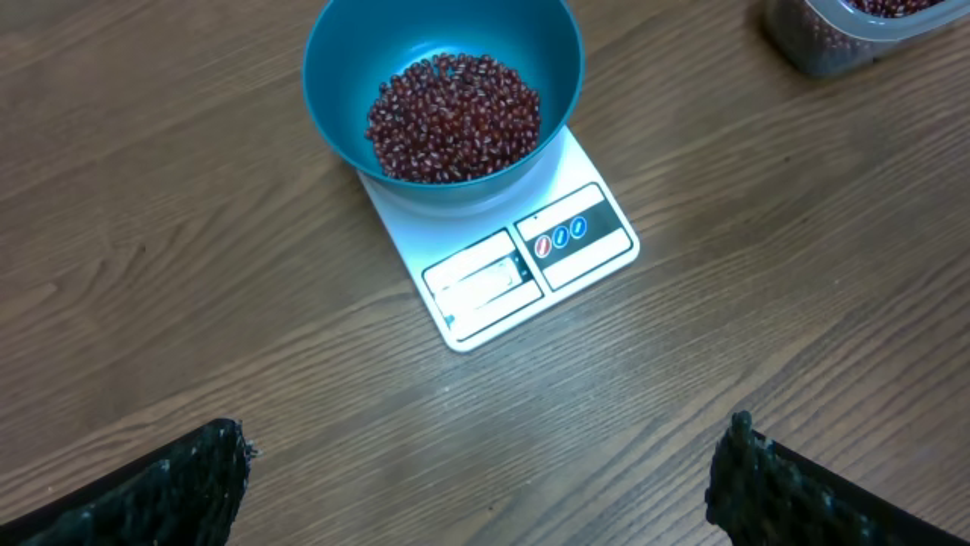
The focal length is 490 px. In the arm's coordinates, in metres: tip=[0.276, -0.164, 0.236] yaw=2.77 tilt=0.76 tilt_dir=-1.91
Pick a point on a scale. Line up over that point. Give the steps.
Scale: pixel (506, 251)
Spot straight below the gripper: (493, 436)
Gap right in the picture ≈ 0.008 m
Gap up in the picture ≈ 0.123 m
Picture right, in the arm's axes = (cos(yaw), sin(yaw)) = (cos(2.77), sin(2.77)) = (-0.932, 0.363)
Picture up, in the arm's axes = (-sin(yaw), cos(yaw)) = (-0.363, -0.932)
Move = gap right × picture right + gap up × picture up = 0.008 × (-0.932, 0.363) + 0.123 × (-0.363, -0.932) = (-0.052, -0.112) m
Goal = tip + move = (0.276, -0.164) + (-0.052, -0.112) = (0.224, -0.276) m
Distance to move = √((-0.052)² + (-0.112)²) = 0.123 m
Lined up to begin with (within 0.02 m)? 0.123 ≥ 0.02, so no
